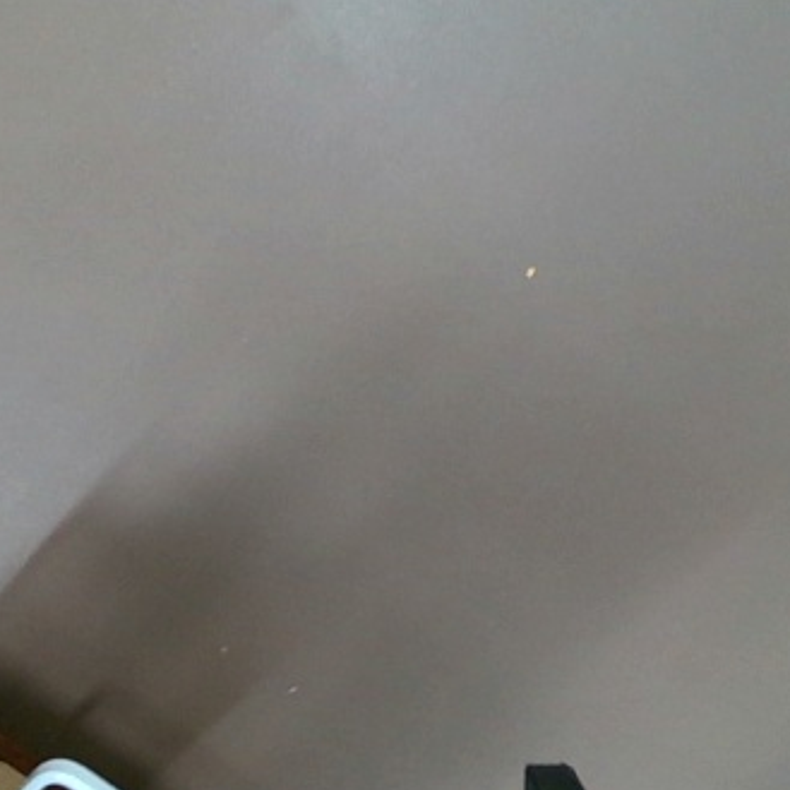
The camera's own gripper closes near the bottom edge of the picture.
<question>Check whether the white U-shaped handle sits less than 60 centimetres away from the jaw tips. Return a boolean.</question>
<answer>True</answer>
